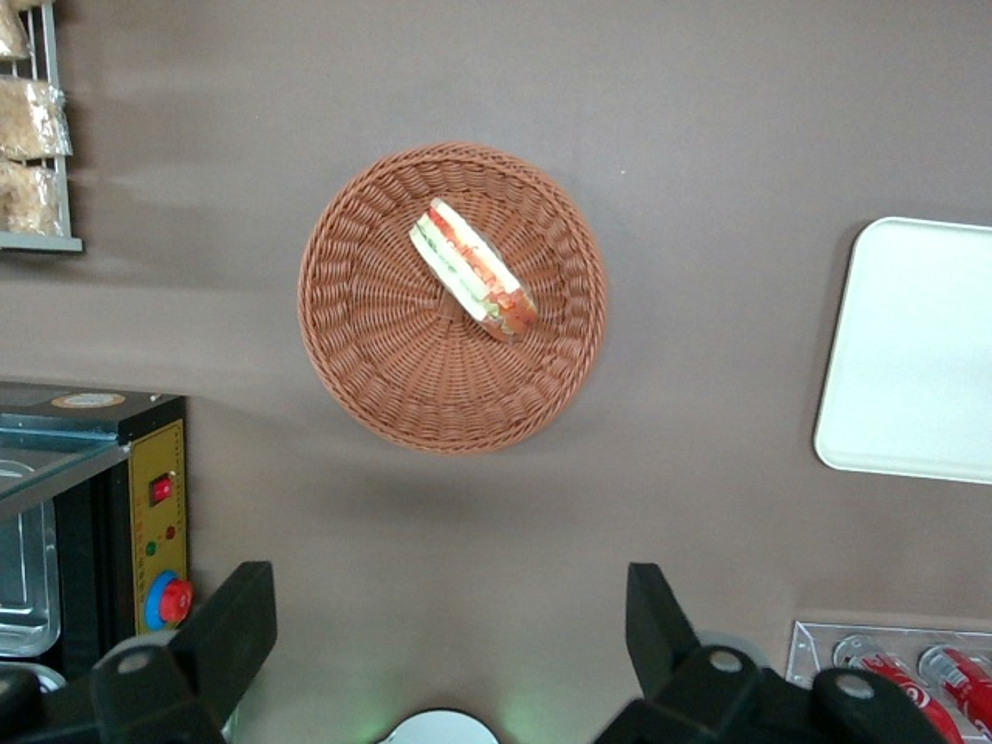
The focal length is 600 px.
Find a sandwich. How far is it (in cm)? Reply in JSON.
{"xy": [473, 270], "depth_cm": 51.4}
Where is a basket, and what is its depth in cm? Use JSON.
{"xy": [374, 349], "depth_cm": 62.2}
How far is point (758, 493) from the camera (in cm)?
66.0
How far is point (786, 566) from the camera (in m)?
0.674
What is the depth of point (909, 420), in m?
0.641
